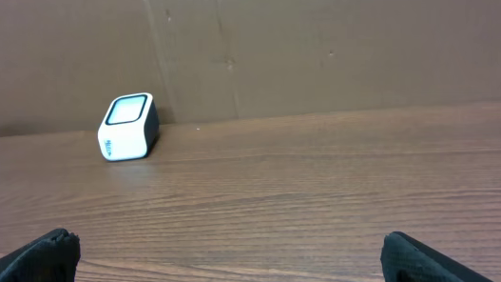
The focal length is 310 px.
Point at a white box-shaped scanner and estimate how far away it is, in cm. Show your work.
Location: (127, 133)
Opposite edges: (99, 130), (158, 123)
Span in the image = √((158 − 99)² + (130 − 123)²) = 59 px
Physical span ≈ 11.2 cm
Depth = focal length × physical span / span in the image = 310 × 11.2 / 59 = 58.8 cm
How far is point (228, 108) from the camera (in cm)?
65.4
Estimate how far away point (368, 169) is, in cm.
42.3
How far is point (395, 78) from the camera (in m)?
0.56
